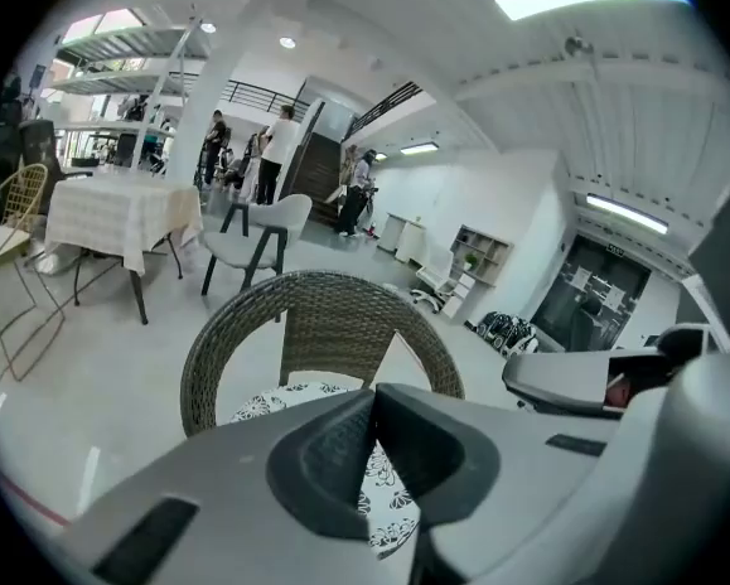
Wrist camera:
the surface at (x=304, y=359) → the surface at (x=419, y=159) length ... 16.1 feet
farther target (the surface at (x=512, y=291), the surface at (x=304, y=359)) ... the surface at (x=512, y=291)
the surface at (x=516, y=362) depth value ... 0.3 feet
camera range to the surface at (x=419, y=159) ... 12.5 feet
real distance the surface at (x=412, y=247) to the surface at (x=312, y=179) ... 10.6 feet
viewer distance to the surface at (x=412, y=247) ... 10.7 feet
spatial distance the surface at (x=516, y=362) to the surface at (x=492, y=264) ... 8.5 feet
the surface at (x=492, y=264) depth value ... 7.0 feet
